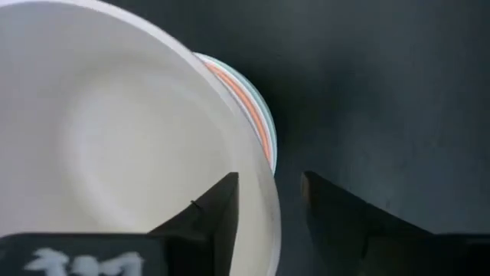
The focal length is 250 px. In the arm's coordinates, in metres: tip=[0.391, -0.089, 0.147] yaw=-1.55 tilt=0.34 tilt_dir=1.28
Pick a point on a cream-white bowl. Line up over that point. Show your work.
Cream-white bowl: at (115, 138)
Going straight down, the gripper lands at: (306, 121)
Error right in the picture ≈ -0.108 m
Error up in the picture ≈ 0.005 m, after correcting for the viewing angle (in raw pixels, the point is below the landing spot)
Picture right, in the arm's axes = (cos(yaw), sin(yaw)) = (cos(-1.55), sin(-1.55)) = (0.021, -1.000)
Picture up, in the arm's axes = (-sin(yaw), cos(yaw)) = (1.000, 0.021)
Move = error right · picture right + error up · picture up = -0.108 · (0.021, -1.000) + 0.005 · (1.000, 0.021) = (0.003, 0.108) m
New position = tip + move = (0.391, -0.089) + (0.003, 0.108) = (0.394, 0.019) m
Length of the move = √(0.003² + 0.108²) = 0.108 m
Lined up already (within 0.02 m)? 0.108 ≥ 0.02, so no
